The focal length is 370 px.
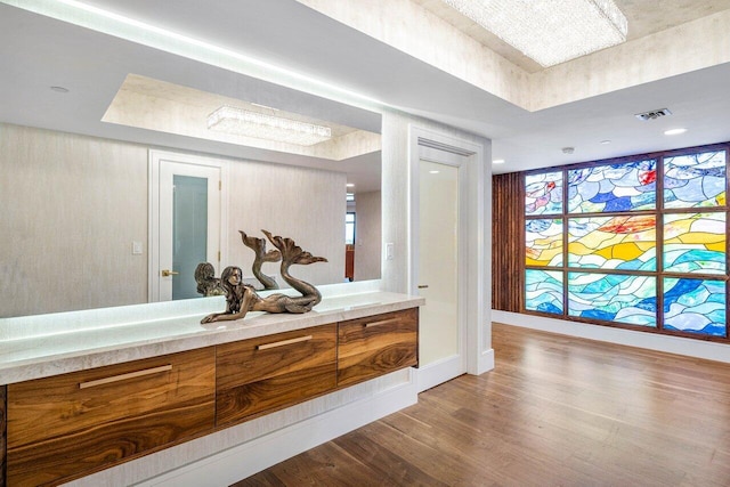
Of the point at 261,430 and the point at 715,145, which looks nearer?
the point at 261,430

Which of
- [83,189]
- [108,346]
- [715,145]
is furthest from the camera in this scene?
[715,145]

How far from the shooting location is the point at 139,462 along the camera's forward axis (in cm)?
185

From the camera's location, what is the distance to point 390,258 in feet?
9.68

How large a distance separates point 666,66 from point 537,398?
8.48ft

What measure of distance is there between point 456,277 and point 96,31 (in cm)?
320

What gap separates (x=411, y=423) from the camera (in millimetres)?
2740

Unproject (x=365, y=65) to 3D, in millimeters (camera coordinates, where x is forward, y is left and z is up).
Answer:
(2115, -3, 1005)

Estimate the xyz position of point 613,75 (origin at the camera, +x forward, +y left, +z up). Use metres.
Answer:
(2.56, -1.70, 1.15)

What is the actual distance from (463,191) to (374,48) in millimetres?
2068

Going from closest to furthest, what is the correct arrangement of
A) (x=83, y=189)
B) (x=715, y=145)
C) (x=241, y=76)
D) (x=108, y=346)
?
(x=108, y=346)
(x=83, y=189)
(x=241, y=76)
(x=715, y=145)

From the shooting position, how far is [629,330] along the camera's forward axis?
4781 mm

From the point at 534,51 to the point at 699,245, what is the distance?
3840mm

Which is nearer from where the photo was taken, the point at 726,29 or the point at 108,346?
the point at 108,346

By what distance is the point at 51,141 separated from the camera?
1.59 m

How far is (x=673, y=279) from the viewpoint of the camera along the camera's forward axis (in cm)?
446

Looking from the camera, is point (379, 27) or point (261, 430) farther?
point (261, 430)

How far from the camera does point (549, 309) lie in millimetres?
5594

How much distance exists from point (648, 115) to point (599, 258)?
2507mm

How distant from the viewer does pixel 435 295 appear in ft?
11.4

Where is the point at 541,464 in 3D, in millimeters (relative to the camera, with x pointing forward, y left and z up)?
(2234, -1051, -1320)

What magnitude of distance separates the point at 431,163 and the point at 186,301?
91.2 inches

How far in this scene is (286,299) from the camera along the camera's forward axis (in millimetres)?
2068
